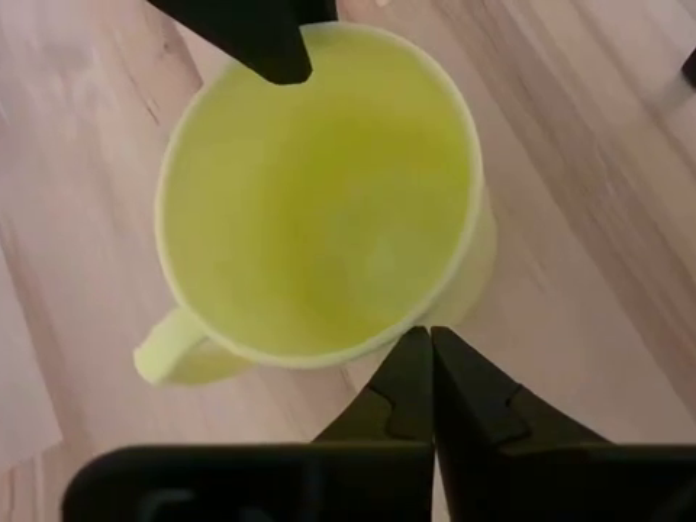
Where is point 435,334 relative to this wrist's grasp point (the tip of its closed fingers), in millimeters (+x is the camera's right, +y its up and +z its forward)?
(-2, 4, -7)

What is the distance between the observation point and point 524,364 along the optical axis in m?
0.179

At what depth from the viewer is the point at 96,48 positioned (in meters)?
0.272

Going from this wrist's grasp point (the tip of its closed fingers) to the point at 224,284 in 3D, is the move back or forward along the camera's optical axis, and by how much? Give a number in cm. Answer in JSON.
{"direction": "forward", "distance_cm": 2.7}

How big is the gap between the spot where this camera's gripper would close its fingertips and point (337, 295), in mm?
75

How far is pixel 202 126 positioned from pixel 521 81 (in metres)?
0.139

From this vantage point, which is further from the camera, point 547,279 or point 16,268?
point 16,268

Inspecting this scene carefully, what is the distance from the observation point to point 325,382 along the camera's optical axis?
0.662 feet

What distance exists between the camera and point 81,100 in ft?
0.879

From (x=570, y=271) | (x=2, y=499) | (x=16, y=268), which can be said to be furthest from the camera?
(x=16, y=268)

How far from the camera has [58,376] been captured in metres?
0.241

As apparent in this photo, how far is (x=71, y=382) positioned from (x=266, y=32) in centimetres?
20.6

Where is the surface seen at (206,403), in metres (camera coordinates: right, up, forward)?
(-0.062, -0.064, 0.216)

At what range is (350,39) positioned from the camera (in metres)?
0.121

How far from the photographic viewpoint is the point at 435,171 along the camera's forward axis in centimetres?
16.1

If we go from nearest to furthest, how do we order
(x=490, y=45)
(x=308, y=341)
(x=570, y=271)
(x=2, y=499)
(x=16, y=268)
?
1. (x=308, y=341)
2. (x=570, y=271)
3. (x=490, y=45)
4. (x=2, y=499)
5. (x=16, y=268)

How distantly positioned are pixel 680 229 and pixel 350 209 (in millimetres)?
128

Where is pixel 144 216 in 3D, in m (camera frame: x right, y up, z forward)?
(-0.100, 0.022, 0.243)

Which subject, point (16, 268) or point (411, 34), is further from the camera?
point (16, 268)

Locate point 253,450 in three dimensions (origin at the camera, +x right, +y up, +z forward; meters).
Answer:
(-0.007, -0.014, 0.037)

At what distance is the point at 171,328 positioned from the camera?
13.4cm

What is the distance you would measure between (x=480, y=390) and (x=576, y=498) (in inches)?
1.29

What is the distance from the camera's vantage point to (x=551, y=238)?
18.4 centimetres

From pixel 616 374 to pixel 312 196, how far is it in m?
0.132

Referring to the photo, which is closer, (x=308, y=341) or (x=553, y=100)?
(x=308, y=341)

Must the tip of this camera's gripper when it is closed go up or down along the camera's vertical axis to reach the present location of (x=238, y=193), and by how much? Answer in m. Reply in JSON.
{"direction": "up", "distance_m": 0.040}

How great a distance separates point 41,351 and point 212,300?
0.170 m
